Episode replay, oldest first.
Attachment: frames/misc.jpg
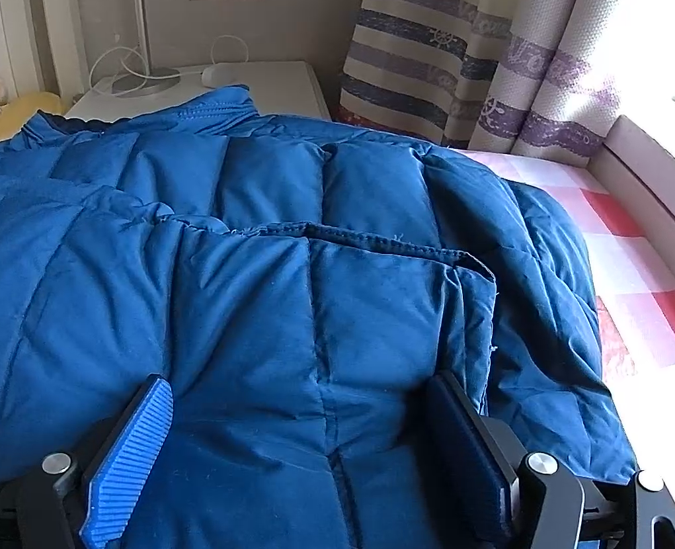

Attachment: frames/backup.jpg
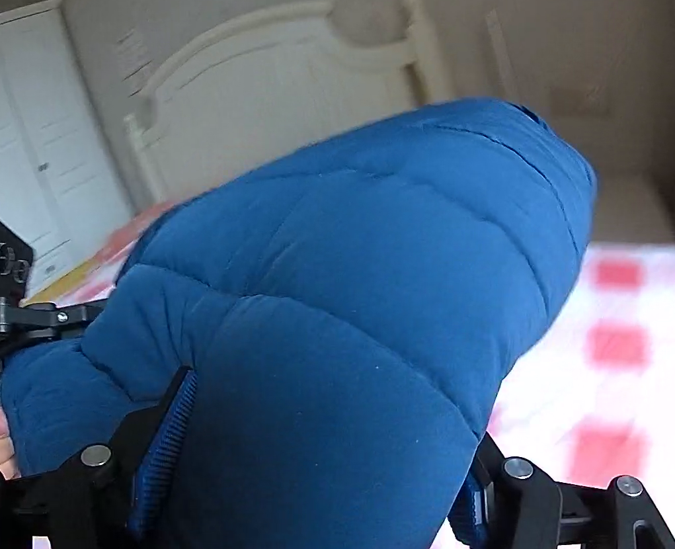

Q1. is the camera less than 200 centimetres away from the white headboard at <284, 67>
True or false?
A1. True

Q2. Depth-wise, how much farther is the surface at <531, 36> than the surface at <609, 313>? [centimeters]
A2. 50.2 centimetres

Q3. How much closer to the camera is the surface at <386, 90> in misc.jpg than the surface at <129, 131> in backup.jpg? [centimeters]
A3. 108.8 centimetres

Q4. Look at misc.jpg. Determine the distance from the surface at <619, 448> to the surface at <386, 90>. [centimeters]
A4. 62.8 centimetres

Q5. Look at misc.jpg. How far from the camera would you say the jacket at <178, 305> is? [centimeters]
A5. 12.3 centimetres

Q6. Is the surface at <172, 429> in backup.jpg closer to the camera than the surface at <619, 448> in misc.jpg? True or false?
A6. True

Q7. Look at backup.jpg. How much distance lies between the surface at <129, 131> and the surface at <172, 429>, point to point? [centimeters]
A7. 203.3 centimetres

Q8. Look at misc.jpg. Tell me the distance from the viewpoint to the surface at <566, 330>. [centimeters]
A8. 13.0 centimetres

